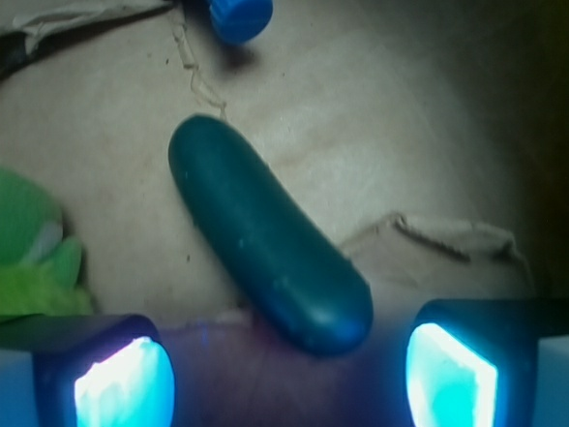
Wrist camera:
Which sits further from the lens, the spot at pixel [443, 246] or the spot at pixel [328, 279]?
spot at pixel [443, 246]

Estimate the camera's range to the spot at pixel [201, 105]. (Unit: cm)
10.7

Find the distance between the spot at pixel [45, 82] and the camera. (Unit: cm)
10.3

